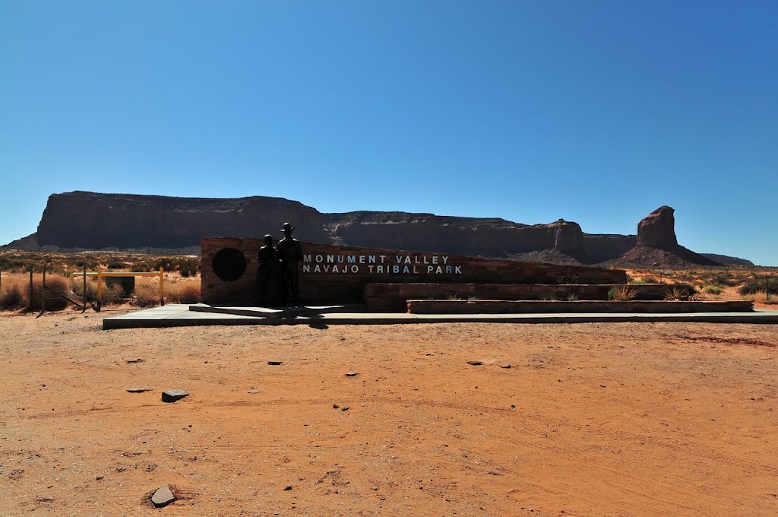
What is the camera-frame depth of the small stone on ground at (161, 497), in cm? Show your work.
Edges: (151, 502), (172, 491)
Real span parallel to the image plane ≈ 15.6 cm
Apparent span = sqrt((172 - 151)^2 + (502 - 491)^2) = 24 px
Focal length ≈ 460 px
Distance = focal length * real span / apparent span = 460 * 15.6 / 24 = 299.0 cm
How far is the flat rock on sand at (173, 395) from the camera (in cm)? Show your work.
Edges: (161, 398), (188, 392)
Real span parallel to the image plane ≈ 29.6 cm
Apparent span = sqrt((188 - 161)^2 + (398 - 392)^2) = 28 px
Distance = focal length * real span / apparent span = 460 * 29.6 / 28 = 486.3 cm
